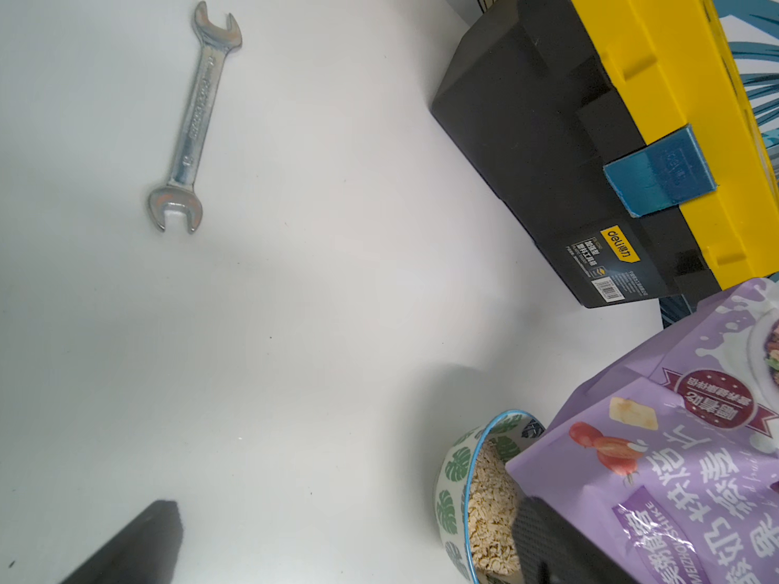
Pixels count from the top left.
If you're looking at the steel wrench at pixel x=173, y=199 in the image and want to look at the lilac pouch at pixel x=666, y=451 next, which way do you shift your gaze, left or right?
Right.
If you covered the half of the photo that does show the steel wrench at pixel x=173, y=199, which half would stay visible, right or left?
Right.
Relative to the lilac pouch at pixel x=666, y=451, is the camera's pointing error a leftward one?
Yes.
